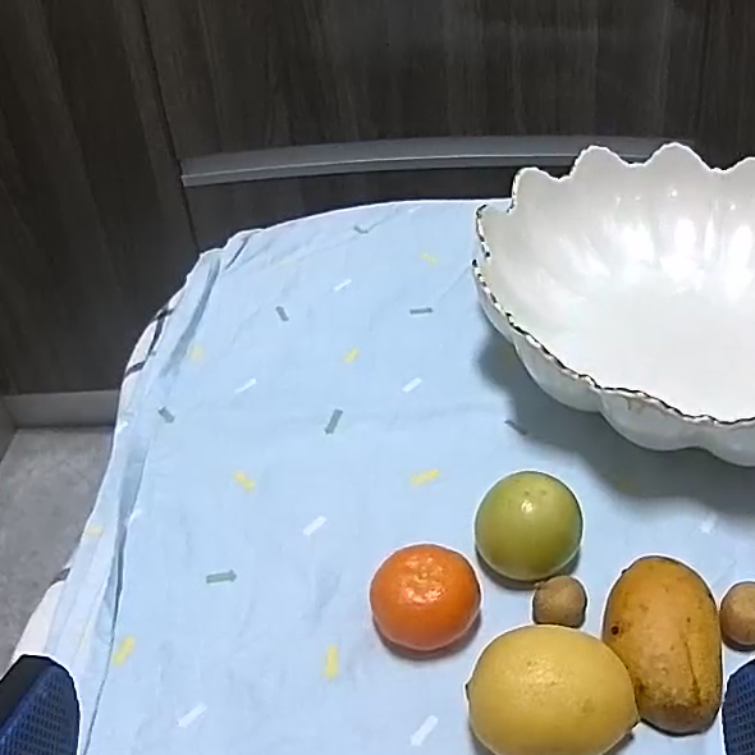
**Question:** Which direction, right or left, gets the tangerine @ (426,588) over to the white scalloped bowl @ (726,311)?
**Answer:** right

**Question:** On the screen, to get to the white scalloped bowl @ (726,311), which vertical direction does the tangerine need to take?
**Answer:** up

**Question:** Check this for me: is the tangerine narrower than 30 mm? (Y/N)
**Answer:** N.

